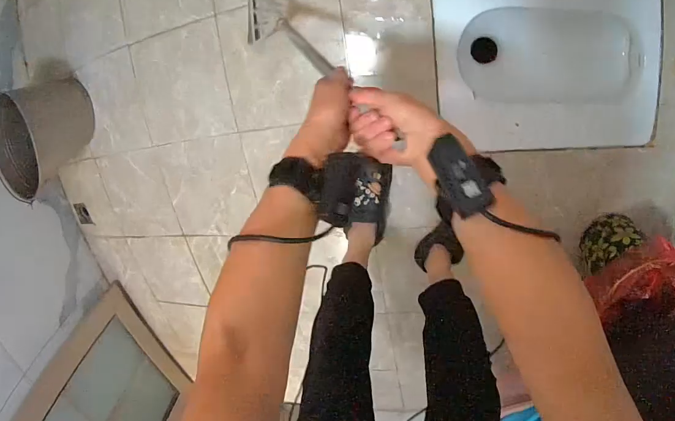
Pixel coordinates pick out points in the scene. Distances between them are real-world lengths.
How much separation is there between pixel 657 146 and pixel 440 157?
79.5cm

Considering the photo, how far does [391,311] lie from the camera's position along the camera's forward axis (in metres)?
1.092

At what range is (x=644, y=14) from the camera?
54.9 centimetres

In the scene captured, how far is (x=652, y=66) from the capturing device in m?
0.603

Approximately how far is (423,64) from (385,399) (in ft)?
4.089

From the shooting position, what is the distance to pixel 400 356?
3.881ft

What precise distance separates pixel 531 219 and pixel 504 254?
0.665 m

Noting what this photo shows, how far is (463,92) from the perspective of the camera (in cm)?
76.7

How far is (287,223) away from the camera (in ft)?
1.203

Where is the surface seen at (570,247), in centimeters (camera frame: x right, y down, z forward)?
(61.1, 10.7, 86.1)

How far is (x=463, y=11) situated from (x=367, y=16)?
206 millimetres

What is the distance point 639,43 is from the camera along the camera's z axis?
0.596 metres

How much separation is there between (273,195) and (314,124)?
9.3 centimetres

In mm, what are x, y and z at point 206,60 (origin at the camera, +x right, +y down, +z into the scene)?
(-326, -351, 822)

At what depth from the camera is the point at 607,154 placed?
28.82 inches

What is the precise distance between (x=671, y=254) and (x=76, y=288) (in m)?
1.805

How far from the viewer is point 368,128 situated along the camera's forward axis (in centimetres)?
39.2

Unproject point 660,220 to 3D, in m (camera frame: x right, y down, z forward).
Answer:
(0.865, 0.043, 0.745)
